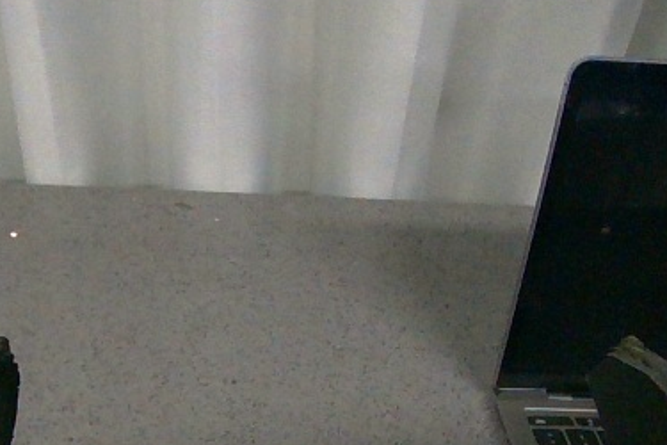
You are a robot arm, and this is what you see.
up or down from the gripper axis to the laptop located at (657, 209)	Down.
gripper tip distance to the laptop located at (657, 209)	34.5 cm.
